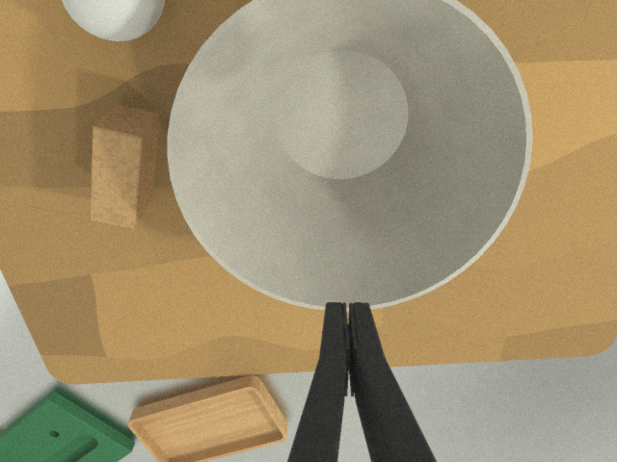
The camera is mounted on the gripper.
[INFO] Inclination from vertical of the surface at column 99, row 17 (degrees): 65
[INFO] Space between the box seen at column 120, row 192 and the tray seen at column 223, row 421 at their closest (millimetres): 145
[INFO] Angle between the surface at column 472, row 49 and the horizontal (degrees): 61
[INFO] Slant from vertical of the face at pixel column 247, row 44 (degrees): 29
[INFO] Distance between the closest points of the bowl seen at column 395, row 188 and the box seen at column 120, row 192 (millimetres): 33
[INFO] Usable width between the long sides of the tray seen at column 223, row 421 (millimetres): 55
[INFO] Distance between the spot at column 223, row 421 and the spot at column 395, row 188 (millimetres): 225
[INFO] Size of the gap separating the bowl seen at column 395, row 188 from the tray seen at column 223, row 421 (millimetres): 133
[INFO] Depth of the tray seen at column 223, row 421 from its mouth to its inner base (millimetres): 8
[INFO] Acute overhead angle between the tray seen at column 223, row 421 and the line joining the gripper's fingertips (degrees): 22
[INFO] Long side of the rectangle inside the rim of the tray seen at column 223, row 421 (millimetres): 98
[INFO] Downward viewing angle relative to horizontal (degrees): 60
